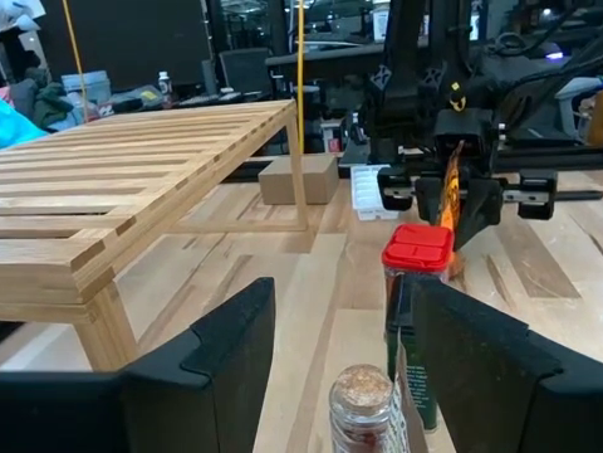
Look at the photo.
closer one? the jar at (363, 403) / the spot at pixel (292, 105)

It's the jar at (363, 403).

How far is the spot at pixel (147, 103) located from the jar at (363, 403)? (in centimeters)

243.0 centimeters or so.

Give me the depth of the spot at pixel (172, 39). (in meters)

About 3.014 meters from the camera.

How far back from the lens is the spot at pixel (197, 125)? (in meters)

Maybe 0.392 meters.

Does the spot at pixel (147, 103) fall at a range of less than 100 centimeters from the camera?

No

